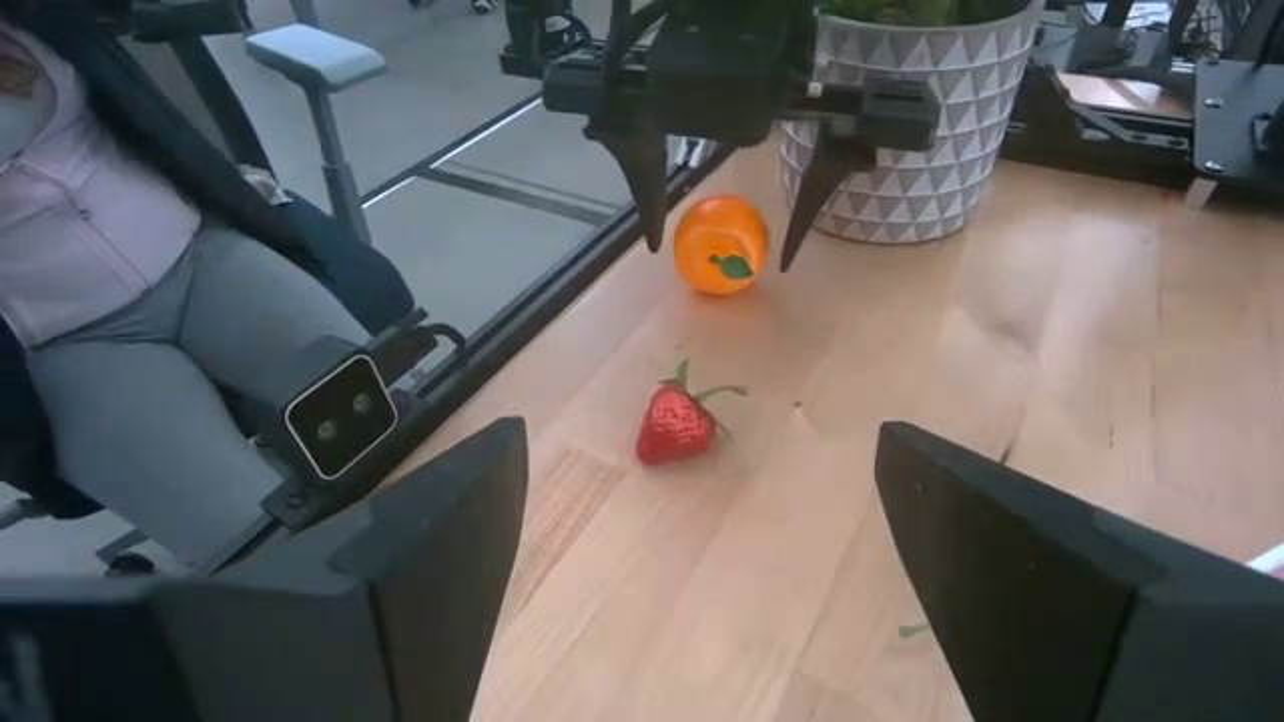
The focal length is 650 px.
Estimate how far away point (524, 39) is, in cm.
64.7
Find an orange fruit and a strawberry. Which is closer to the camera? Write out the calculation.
Orange fruit: pixel (719, 237), depth ~ 34.8 cm
Strawberry: pixel (679, 424), depth ~ 27.1 cm
Compare the depths: 27.1 < 34.8
Closer: strawberry
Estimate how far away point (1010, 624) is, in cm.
7.5
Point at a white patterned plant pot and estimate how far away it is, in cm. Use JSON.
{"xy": [903, 203], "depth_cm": 37.9}
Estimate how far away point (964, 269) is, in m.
0.38
